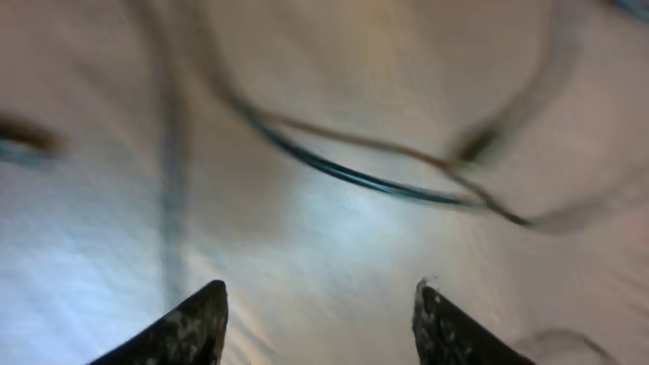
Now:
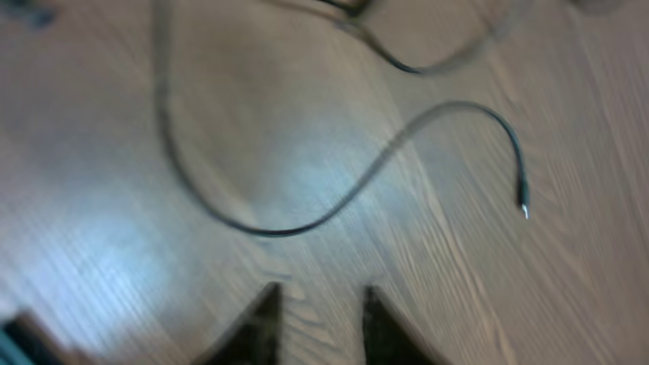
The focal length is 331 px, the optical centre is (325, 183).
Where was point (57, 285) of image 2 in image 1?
out of view
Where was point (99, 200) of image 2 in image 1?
out of view
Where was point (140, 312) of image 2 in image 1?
out of view
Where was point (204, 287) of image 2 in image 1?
out of view
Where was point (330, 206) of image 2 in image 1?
out of view
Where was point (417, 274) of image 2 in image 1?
out of view
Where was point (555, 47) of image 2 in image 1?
out of view
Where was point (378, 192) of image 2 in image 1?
out of view
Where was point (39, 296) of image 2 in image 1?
out of view
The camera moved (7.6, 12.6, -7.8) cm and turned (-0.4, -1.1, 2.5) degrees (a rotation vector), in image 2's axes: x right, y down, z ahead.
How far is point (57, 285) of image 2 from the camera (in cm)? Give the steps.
Match in image 1: out of view, so can't triangulate
Estimated depth ≈ 27.0 cm
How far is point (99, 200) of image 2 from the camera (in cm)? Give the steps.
Match in image 1: out of view, so can't triangulate
Estimated depth ≈ 26.7 cm
